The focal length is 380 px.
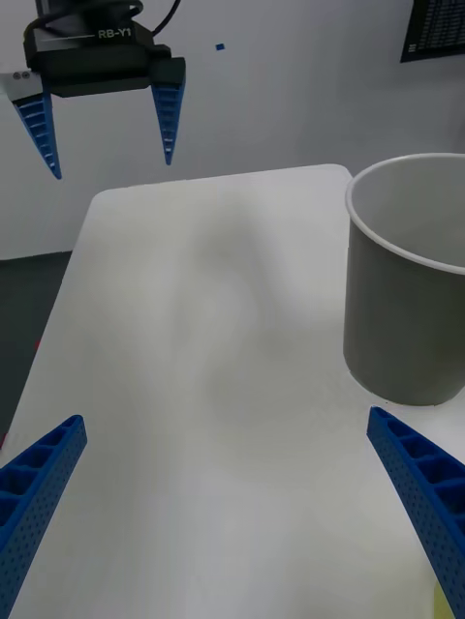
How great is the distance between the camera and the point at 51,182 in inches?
66.70

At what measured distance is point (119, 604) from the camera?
0.34m

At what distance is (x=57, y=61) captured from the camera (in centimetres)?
35.0

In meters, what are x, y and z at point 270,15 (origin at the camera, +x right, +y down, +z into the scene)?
(0.153, -1.081, 1.366)

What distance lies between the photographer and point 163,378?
516 mm

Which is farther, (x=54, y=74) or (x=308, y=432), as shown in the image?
(x=308, y=432)

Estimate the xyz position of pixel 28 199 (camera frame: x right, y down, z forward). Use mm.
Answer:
(-920, -522, 1737)

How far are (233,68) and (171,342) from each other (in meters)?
1.36

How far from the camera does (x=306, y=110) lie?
1618mm

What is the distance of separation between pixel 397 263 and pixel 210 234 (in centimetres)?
48.1

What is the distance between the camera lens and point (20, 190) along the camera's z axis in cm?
170.2

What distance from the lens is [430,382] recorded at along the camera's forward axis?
407 millimetres

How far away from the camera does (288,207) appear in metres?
0.79

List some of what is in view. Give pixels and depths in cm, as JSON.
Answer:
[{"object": "gray bin", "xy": [407, 301], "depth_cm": 33.2}]

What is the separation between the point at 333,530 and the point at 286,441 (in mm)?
102

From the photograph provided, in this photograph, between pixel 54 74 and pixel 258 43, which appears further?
pixel 258 43

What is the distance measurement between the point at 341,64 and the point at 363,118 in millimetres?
259

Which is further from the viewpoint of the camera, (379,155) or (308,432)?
(379,155)
